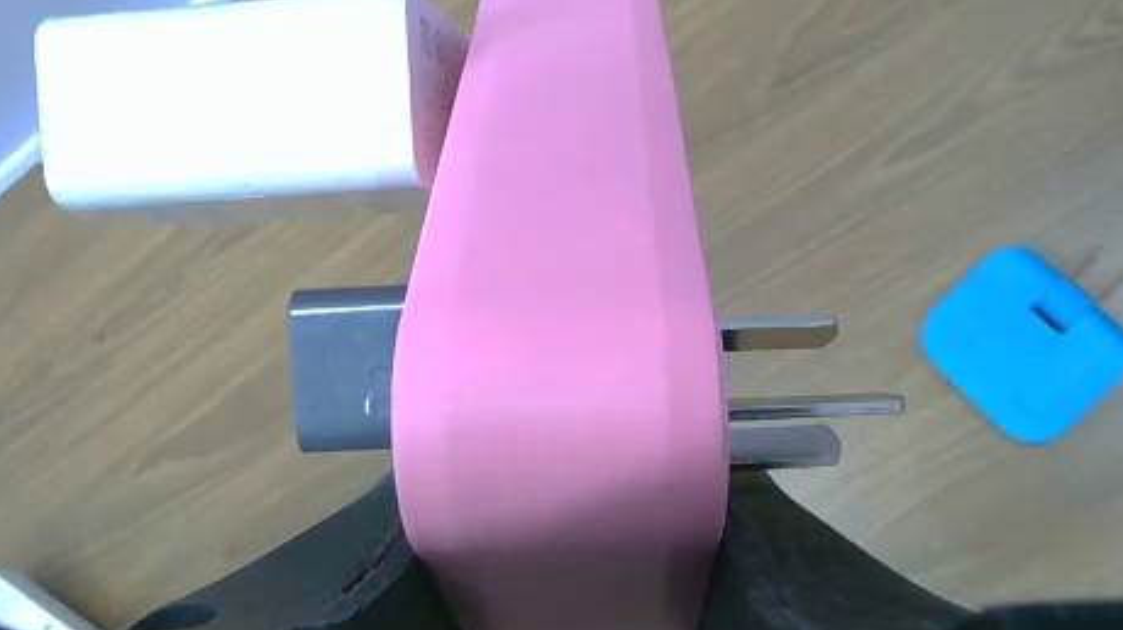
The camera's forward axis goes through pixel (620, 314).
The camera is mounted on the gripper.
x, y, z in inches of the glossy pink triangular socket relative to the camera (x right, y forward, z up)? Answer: [-0.2, 3.7, -0.2]
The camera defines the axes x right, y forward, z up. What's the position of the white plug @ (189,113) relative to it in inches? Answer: [-2.3, 5.2, 1.1]
